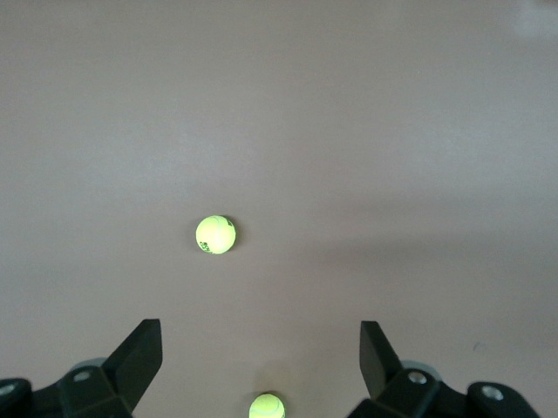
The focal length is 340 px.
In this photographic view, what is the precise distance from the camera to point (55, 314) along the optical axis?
2.129 feet

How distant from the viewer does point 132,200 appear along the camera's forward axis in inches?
24.66

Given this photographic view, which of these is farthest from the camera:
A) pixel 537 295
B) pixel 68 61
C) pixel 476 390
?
pixel 537 295

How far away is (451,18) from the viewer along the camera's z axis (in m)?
0.591

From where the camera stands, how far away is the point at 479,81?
60.3cm

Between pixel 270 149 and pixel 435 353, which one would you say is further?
pixel 435 353

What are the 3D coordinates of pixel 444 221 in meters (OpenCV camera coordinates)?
(0.304, 0.017, 0.630)

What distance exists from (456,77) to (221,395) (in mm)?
751

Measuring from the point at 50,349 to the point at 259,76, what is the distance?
2.171 ft

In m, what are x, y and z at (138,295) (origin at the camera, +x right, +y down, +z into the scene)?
(-0.276, 0.159, 0.646)

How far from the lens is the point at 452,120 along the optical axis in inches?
24.04

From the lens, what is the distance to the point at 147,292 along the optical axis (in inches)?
25.40

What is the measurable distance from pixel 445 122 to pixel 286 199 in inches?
12.66

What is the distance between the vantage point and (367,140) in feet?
2.015

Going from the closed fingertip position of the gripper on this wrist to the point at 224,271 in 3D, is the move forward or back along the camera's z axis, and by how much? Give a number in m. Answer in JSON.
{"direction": "forward", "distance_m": 0.477}

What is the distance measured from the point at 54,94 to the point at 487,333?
0.929 m

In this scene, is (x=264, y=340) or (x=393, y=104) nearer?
(x=393, y=104)

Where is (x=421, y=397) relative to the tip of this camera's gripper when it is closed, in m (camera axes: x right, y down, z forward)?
(0.050, -0.009, -0.068)

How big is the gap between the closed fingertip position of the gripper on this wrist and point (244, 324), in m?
0.515

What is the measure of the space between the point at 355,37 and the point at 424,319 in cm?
54.0

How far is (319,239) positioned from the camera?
63.3 cm

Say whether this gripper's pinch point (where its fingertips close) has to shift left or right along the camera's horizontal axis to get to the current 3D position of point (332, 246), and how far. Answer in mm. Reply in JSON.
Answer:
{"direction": "right", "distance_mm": 106}

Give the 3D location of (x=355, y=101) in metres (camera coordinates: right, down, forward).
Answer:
(0.132, -0.201, 0.607)

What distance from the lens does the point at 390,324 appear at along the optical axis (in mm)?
650

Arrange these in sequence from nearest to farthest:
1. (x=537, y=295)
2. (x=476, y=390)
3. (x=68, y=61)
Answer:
(x=476, y=390)
(x=68, y=61)
(x=537, y=295)

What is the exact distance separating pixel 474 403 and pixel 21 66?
0.791 meters

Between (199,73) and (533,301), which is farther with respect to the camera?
(533,301)
